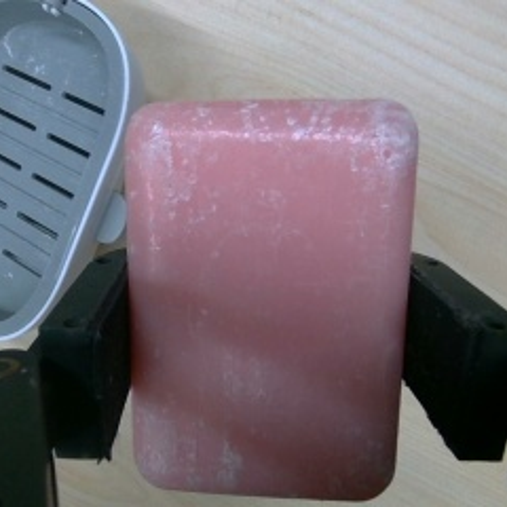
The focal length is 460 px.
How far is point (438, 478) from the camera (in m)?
0.221
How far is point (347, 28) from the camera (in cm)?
19.5
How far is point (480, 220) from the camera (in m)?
0.202
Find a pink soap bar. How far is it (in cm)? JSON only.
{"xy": [269, 184], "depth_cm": 7.6}
